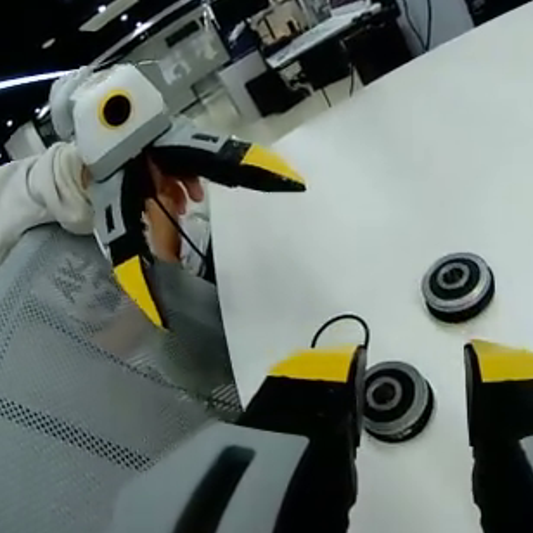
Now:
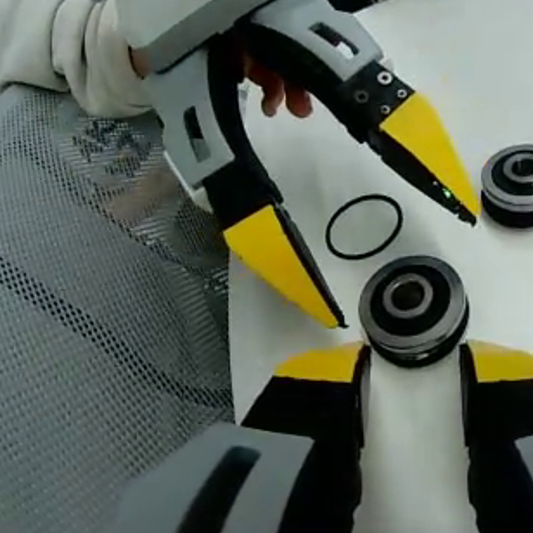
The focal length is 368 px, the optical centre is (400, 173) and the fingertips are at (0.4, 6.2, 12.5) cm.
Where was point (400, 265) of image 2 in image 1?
[374, 371]
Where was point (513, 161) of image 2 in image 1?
[443, 273]
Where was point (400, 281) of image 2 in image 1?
[376, 383]
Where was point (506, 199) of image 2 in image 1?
[444, 305]
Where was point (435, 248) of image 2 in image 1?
[397, 352]
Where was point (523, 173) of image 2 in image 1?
[453, 281]
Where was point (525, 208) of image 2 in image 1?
[462, 307]
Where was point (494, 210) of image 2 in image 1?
[437, 313]
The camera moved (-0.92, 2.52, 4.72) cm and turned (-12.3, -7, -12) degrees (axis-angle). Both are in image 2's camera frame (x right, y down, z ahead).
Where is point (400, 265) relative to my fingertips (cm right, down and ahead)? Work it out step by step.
Same point in image 1: (374, 371)
Lens distortion: too large to triangulate
Depth by eye ≈ 14.4 cm
Right of the camera = (x - centre x) · depth / focal length = (400 - 400) · 14.4 / 368 = 0.0 cm
Down from the camera = (y - centre y) · depth / focal length = (265 - 173) · 14.4 / 368 = 3.6 cm
Offset = (right, down, depth) - fingertips = (0.0, 3.6, 14.4) - (0.4, 6.2, 12.5) = (-0.4, -2.6, 1.9) cm
Would the fingertips close on that exact spot? no
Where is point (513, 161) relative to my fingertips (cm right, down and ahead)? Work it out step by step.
Same point in image 1: (443, 273)
Lens distortion: too large to triangulate
Depth by eye ≈ 16.8 cm
Right of the camera = (x - centre x) · depth / focal length = (513 - 400) · 16.8 / 368 = 5.2 cm
Down from the camera = (y - centre y) · depth / focal length = (161 - 173) · 16.8 / 368 = -0.5 cm
Offset = (right, down, depth) - fingertips = (5.2, -0.5, 16.8) - (0.4, 6.2, 12.5) = (4.8, -6.7, 4.3) cm
Would the fingertips close on that exact spot? no
